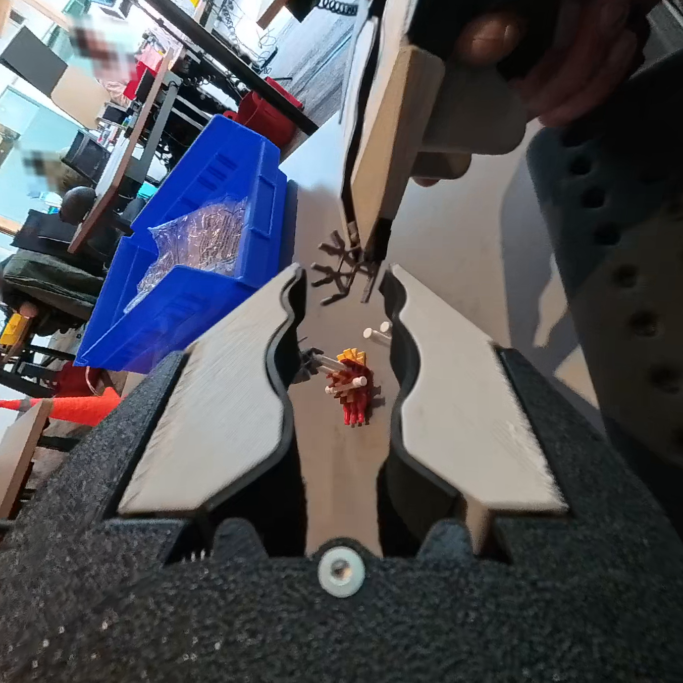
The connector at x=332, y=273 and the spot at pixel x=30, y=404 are 3.103 metres apart.
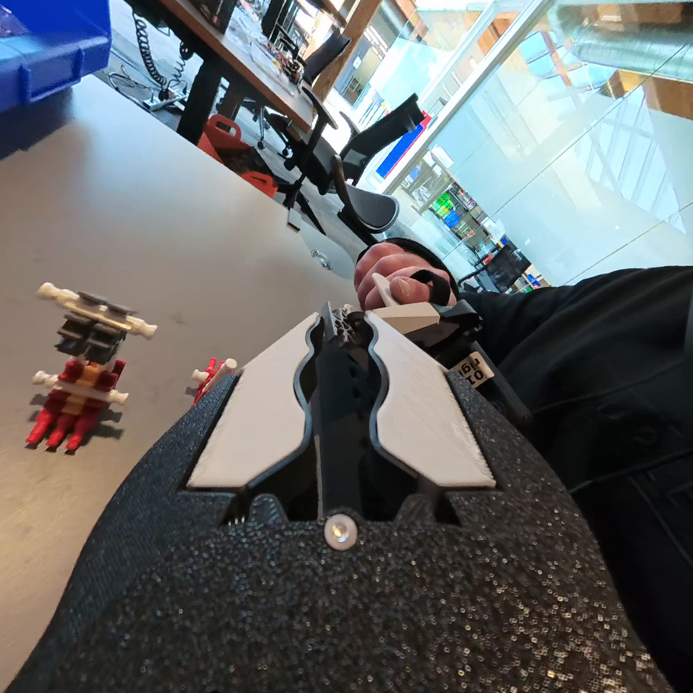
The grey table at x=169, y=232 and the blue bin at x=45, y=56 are 0.117 metres apart.
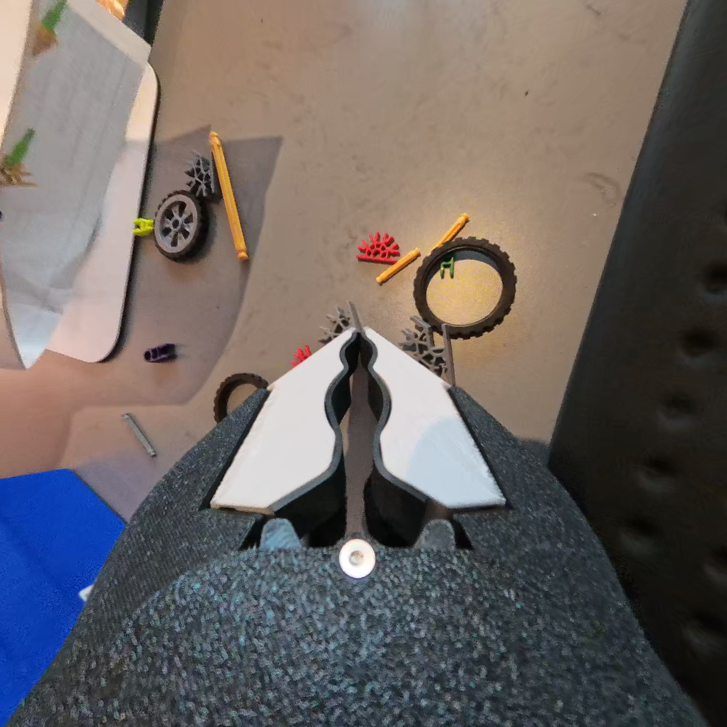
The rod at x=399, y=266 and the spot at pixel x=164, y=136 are 0.205 metres apart.
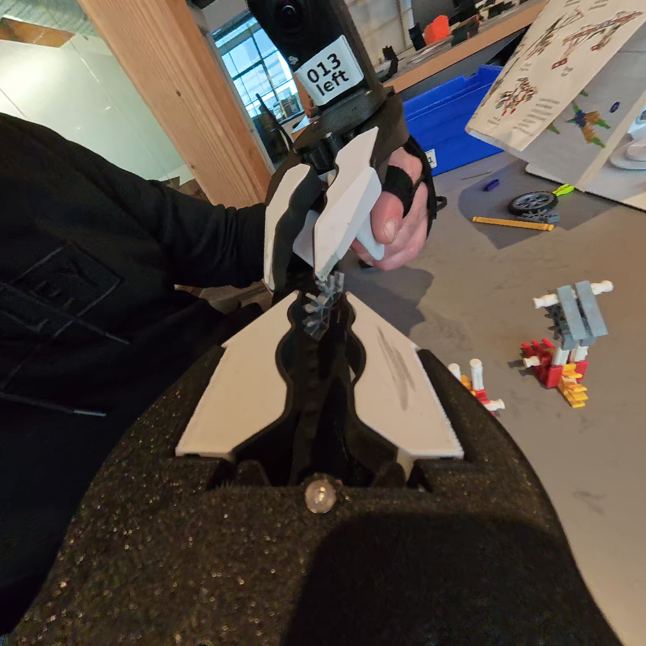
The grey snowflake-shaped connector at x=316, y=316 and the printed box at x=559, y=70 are 0.281 metres apart.
